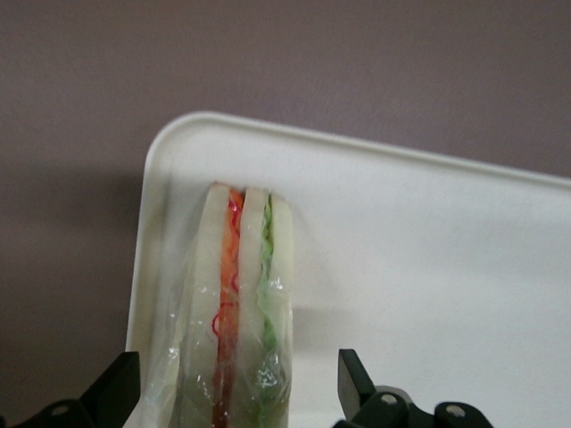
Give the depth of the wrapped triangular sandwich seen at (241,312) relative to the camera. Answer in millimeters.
roughly 151 millimetres
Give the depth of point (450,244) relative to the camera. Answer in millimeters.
roughly 216 millimetres
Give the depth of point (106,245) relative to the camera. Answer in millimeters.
roughly 207 millimetres
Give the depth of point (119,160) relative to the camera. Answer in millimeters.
roughly 200 millimetres
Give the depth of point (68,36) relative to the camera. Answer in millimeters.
roughly 189 millimetres
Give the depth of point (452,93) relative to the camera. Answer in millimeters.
roughly 204 millimetres
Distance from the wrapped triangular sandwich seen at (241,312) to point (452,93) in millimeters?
roughly 173 millimetres
